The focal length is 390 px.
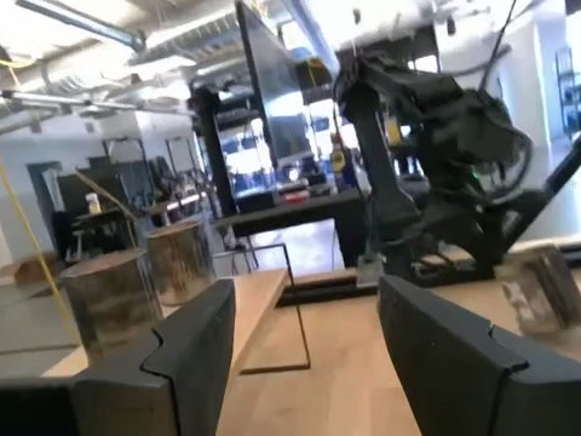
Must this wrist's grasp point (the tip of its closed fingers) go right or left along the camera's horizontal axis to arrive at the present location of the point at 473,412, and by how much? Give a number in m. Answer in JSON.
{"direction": "right", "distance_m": 0.027}

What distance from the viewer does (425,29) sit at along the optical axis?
16.314 ft

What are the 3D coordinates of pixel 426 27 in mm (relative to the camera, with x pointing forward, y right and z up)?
(4971, 1686, 2372)

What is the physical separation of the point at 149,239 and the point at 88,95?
525.3 cm

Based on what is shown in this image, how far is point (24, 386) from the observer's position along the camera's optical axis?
0.034 meters

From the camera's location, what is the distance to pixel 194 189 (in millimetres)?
4915

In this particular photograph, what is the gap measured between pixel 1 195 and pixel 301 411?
5.827 meters

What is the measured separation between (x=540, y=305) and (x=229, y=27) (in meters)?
4.475

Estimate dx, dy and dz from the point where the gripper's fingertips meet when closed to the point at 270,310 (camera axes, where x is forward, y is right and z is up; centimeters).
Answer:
(30.6, -2.5, -7.8)

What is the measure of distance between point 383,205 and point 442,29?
5.145 metres

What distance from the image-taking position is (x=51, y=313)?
161.47 inches

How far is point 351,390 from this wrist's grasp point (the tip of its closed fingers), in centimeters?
41.7

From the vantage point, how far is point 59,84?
14.833ft

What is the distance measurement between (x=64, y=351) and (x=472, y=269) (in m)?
3.284

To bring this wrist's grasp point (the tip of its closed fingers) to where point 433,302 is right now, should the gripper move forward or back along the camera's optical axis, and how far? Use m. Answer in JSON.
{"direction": "back", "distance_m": 0.022}

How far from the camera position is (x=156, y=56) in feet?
14.420

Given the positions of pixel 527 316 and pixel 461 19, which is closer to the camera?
pixel 527 316

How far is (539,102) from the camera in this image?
4.764 m

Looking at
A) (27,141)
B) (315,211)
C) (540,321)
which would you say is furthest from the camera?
(27,141)

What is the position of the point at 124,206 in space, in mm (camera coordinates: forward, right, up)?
(4549, -1985, 137)

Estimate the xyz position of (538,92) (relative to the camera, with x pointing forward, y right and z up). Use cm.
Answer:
(475.4, 289.8, 147.1)

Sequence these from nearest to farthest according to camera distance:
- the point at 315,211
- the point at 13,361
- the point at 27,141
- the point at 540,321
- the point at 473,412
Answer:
the point at 473,412
the point at 540,321
the point at 315,211
the point at 13,361
the point at 27,141

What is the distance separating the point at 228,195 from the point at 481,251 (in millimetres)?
805

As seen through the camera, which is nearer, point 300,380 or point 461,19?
point 300,380

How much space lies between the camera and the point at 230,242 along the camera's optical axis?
1.189 meters

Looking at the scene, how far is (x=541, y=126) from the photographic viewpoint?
4.783 m
